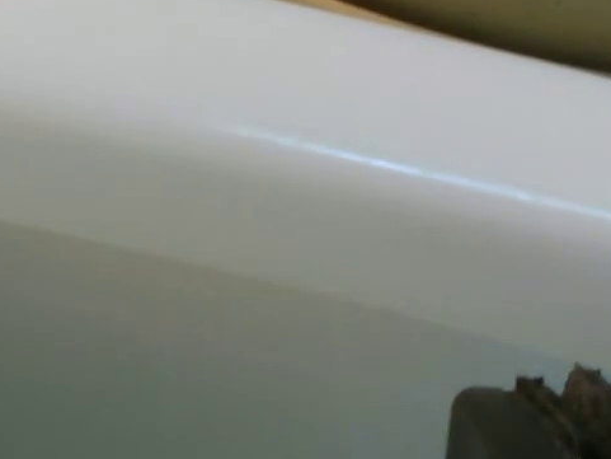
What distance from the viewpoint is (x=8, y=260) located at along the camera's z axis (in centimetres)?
12.8

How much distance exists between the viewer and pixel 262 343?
5.64 inches

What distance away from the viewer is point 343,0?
0.180 m

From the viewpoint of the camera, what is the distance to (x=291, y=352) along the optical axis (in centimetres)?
14.5
